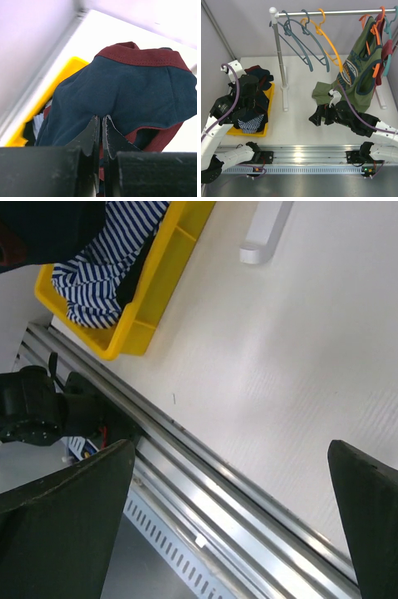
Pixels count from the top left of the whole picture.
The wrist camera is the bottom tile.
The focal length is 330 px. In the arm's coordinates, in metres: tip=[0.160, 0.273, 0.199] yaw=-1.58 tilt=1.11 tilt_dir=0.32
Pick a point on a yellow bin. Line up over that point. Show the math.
Yellow bin: at (160, 279)
Going straight down, the gripper lands at: (341, 447)
Offset right in the image ≈ -0.207 m
Offset up in the image ≈ 0.207 m
Image right, in the arm's axes = (cos(yaw), sin(yaw)) = (cos(-1.58), sin(-1.58)) = (-0.009, -1.000)
Image up, in the arm's axes = (-sin(yaw), cos(yaw)) = (1.000, -0.009)
Move = offset right × image right + offset up × image up = -0.207 × (-0.009, -1.000) + 0.207 × (1.000, -0.009) = (0.209, 0.205) m
Target = tip + move = (0.160, 0.273) + (0.209, 0.205) = (0.369, 0.478) m
Length of the move = √(0.209² + 0.205²) = 0.293 m
Lined up before the move (within 0.02 m)? 0.293 ≥ 0.02, so no
